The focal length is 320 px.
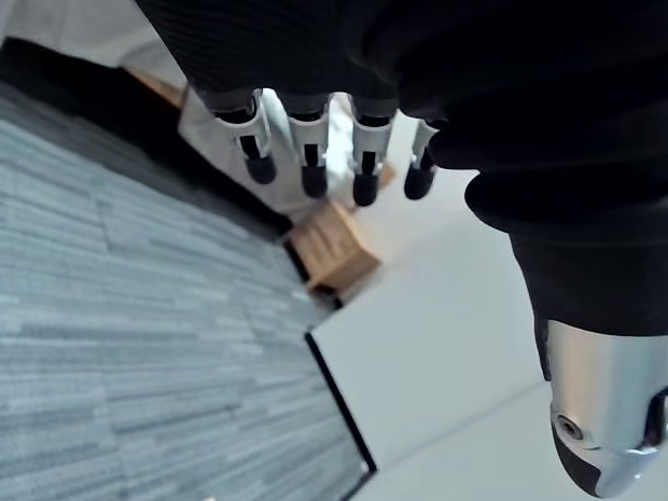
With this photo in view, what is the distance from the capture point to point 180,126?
48.73 inches

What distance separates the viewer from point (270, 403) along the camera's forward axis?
1014 mm

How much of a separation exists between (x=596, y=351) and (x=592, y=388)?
0.012 meters

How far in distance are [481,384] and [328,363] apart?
0.634 meters

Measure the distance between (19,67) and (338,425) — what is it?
1696 mm

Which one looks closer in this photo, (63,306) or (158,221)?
(63,306)

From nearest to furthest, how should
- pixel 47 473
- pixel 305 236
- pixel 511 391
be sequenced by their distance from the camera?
pixel 47 473, pixel 511 391, pixel 305 236

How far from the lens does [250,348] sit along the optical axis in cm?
111.6

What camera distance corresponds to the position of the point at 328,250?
75.21 inches

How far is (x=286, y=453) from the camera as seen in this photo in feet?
3.046

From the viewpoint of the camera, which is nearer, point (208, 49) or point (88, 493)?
point (208, 49)

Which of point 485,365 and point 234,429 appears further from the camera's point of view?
point 485,365

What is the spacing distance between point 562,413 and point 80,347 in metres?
0.834

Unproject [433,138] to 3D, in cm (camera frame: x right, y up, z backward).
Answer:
(2.1, 2.4, -6.9)

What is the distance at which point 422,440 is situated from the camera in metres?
1.183

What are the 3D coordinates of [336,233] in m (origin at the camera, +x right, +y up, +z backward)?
(0.015, 0.101, -1.910)

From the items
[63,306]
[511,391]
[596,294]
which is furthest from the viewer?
[511,391]

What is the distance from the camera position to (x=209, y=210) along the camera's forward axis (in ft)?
5.090

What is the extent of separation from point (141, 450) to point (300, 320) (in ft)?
3.195

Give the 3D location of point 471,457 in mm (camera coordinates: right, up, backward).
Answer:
(418, -630, -945)

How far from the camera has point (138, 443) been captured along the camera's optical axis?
2.063 feet

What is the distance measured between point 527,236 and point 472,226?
4.397 ft

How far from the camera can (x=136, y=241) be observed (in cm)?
100.5
